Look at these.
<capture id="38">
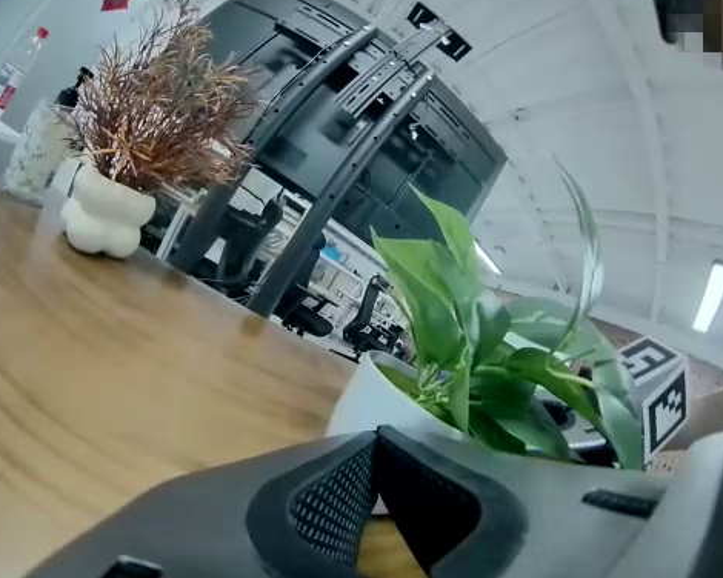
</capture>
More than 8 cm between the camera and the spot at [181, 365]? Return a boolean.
true

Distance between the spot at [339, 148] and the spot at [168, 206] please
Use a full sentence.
The spot at [168, 206] lies at a distance from the spot at [339, 148] of about 190.6 cm.

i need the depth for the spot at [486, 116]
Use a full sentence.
In this image, the depth of the spot at [486, 116] is roughly 182.5 cm.

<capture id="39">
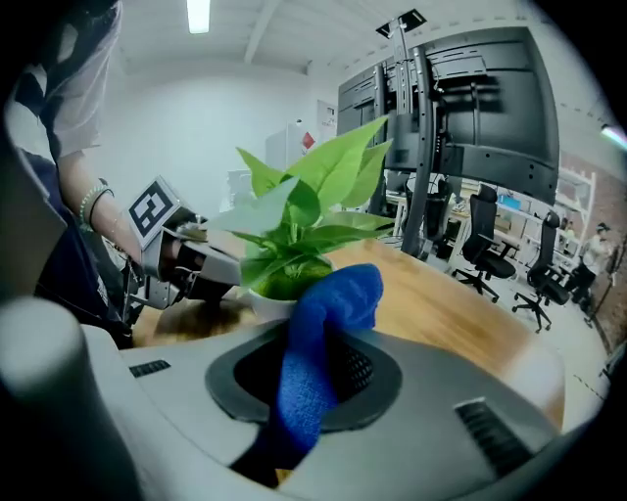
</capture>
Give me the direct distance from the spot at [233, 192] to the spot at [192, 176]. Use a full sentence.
Going straight from the spot at [233, 192] to the spot at [192, 176] covers 105.9 cm.

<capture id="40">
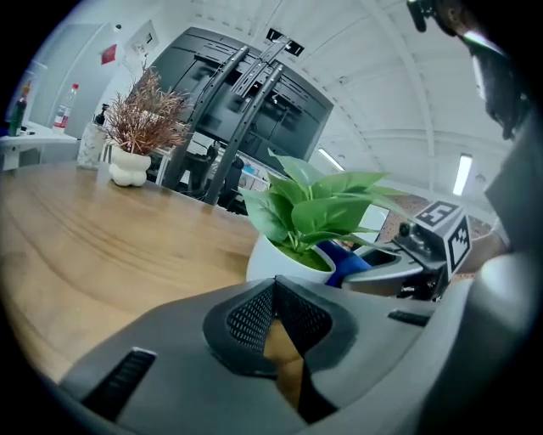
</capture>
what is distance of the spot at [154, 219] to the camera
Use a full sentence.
The spot at [154, 219] lies at roughly 18.1 cm from the camera.

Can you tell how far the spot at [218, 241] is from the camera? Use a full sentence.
The range from the camera to the spot at [218, 241] is 23.3 cm.

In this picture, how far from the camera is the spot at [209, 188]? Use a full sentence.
The depth at the spot at [209, 188] is 53.3 cm.

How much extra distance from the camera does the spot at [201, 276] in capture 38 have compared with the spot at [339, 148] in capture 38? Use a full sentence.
Measured from the camera, the spot at [201, 276] in capture 38 sits behind the spot at [339, 148] in capture 38 by 78.9 cm.

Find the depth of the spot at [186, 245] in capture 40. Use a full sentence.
Along the camera's viewing axis, the spot at [186, 245] in capture 40 is 17.2 cm out.

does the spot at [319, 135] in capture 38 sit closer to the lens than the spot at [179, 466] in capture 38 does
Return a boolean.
false

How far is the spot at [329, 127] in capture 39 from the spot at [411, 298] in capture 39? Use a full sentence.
A straight line from the spot at [329, 127] in capture 39 to the spot at [411, 298] in capture 39 would be 236.7 cm long.

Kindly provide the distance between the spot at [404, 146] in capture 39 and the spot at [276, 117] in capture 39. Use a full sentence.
The spot at [404, 146] in capture 39 and the spot at [276, 117] in capture 39 sit about 180.2 cm from each other.

